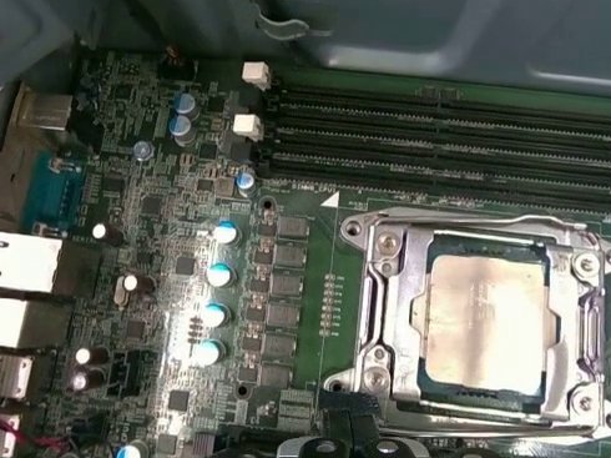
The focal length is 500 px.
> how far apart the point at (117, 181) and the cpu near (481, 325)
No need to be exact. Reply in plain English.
The real-world distance between the point at (117, 181) and the cpu near (481, 325) is approximately 14 cm.
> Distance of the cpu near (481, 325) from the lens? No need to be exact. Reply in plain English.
In this image, the depth of the cpu near (481, 325) is roughly 17 cm.
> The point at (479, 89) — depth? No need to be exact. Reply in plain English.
The distance from the camera to the point at (479, 89) is 19 cm.
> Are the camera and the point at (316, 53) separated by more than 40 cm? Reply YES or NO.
NO
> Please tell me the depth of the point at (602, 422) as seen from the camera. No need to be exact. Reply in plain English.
Relative to the camera, the point at (602, 422) sits at a depth of 16 cm.
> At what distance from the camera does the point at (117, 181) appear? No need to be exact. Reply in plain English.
Looking through the camera, the point at (117, 181) is about 19 cm away.
